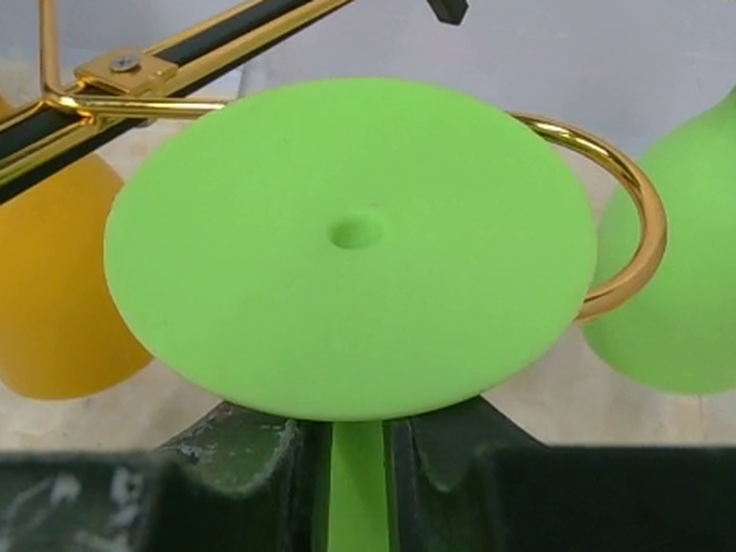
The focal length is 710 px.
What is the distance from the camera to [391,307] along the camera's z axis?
0.100 m

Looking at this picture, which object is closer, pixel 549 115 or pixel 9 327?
pixel 9 327

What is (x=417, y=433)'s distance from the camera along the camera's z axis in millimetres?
87

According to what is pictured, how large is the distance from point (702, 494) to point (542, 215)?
8.2 cm

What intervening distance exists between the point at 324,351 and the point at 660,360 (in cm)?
18.6

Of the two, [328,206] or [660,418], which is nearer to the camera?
[328,206]

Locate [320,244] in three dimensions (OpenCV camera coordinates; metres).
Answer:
(-0.007, -0.005, 0.108)

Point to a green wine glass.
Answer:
[351,247]

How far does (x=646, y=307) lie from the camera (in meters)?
0.239

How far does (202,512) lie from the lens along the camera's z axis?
43 mm

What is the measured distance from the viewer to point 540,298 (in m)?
0.101

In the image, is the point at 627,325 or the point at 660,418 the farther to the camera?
the point at 660,418

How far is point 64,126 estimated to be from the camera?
0.159 metres

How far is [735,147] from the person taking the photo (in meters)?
0.223

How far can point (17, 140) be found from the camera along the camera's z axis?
0.504ft

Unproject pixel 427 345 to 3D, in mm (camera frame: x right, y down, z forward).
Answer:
(8, 9, 96)

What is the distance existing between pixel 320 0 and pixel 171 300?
0.147 metres

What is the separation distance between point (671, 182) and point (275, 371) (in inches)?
7.34
